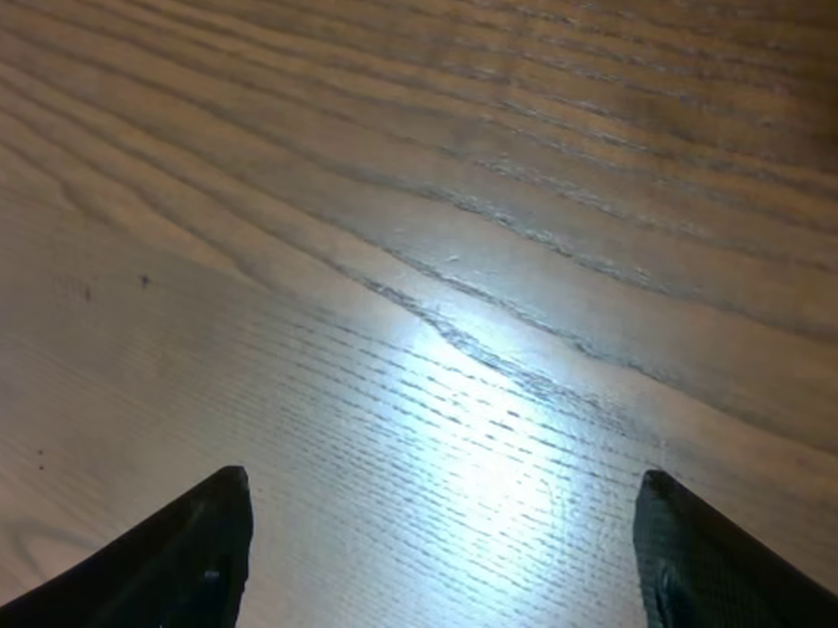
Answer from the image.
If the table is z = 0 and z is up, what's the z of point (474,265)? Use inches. 0.0
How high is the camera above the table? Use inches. 6.7
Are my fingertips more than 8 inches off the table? No.
